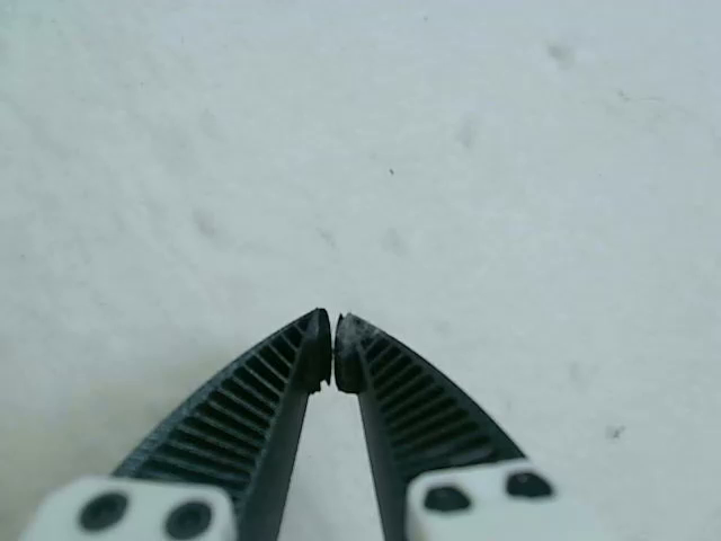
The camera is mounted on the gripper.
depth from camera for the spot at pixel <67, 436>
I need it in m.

About 0.152 m

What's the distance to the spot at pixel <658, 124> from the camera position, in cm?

About 23.6 cm

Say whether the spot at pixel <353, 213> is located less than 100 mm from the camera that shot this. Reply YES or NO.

NO

